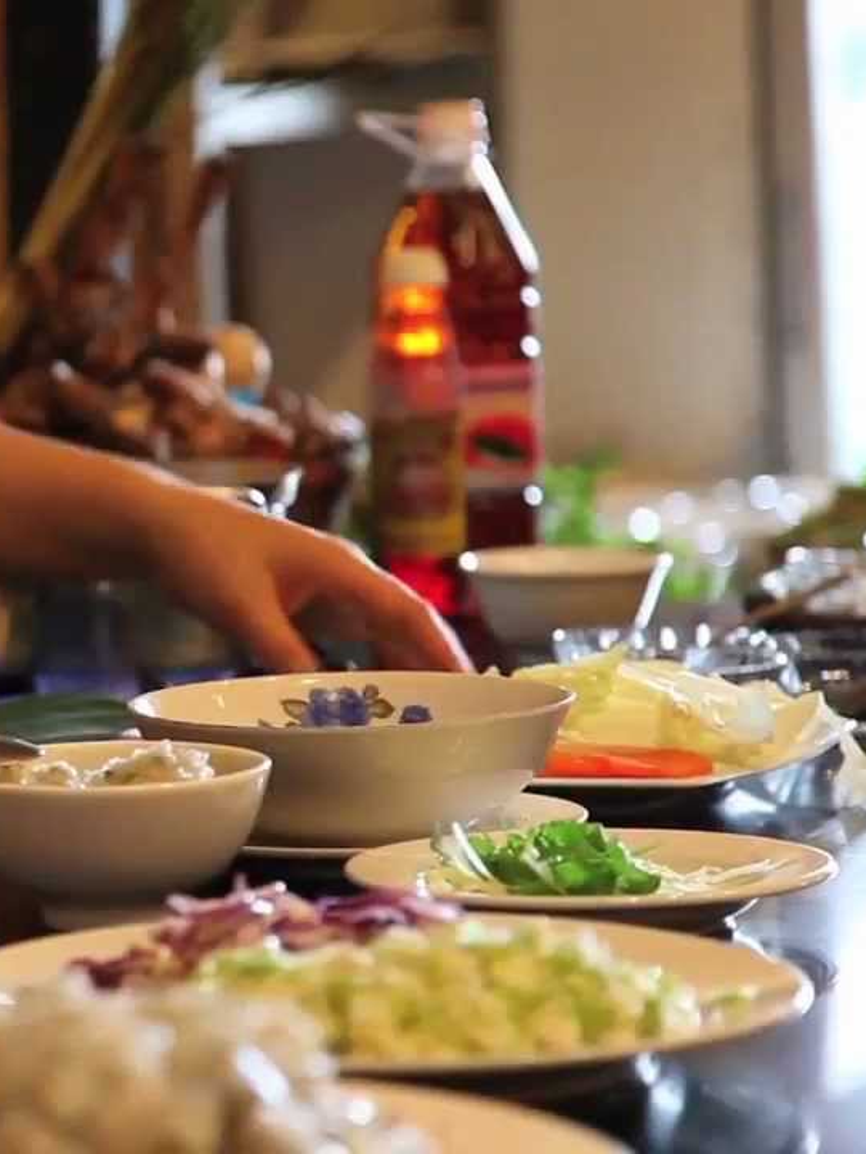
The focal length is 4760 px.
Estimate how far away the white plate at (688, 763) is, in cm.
207.3
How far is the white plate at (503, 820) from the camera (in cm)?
190.9
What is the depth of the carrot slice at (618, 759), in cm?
205.8
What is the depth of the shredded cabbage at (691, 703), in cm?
210.4
